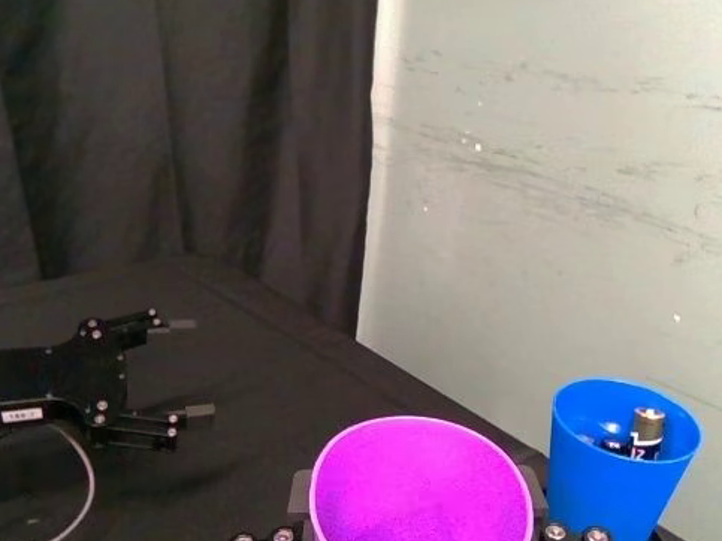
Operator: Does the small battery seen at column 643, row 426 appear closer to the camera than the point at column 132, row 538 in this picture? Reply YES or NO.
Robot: YES
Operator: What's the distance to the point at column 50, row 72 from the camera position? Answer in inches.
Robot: ~28.0 in
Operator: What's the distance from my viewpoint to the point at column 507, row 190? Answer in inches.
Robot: ~32.7 in
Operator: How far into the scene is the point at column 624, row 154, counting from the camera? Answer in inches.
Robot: ~27.4 in
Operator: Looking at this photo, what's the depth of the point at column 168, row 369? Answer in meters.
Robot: ~0.598 m
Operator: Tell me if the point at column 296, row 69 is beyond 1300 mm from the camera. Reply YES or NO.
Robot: NO
